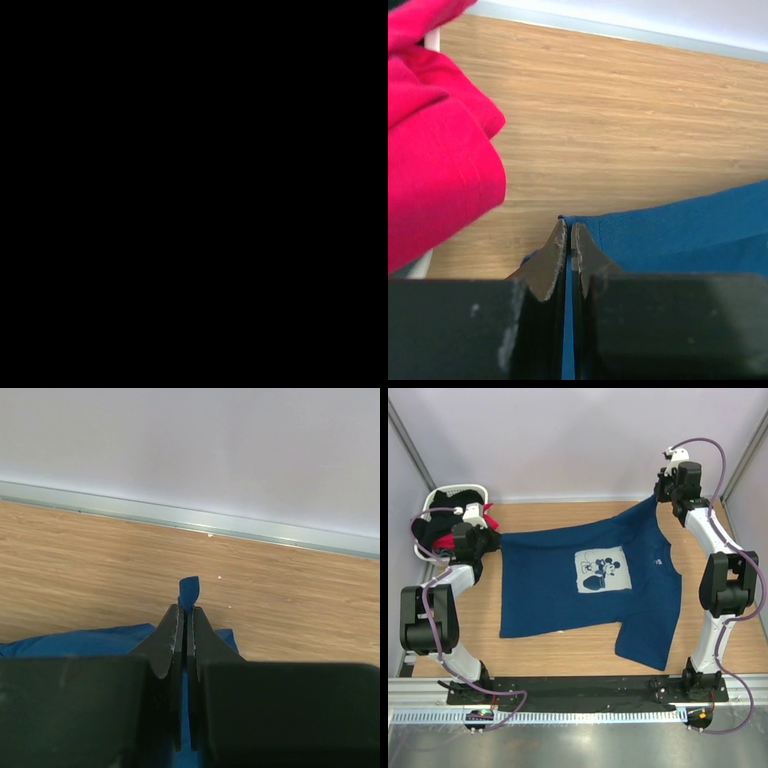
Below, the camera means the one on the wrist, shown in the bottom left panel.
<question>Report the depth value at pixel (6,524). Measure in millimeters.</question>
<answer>403 mm</answer>
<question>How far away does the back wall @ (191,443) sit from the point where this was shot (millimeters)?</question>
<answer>319 mm</answer>
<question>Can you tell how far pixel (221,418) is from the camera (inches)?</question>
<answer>11.2 in</answer>
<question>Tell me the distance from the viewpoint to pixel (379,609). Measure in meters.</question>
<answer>0.350 m</answer>
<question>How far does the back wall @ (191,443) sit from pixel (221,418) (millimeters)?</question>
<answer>45 mm</answer>
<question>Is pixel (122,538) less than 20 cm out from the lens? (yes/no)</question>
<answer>No</answer>
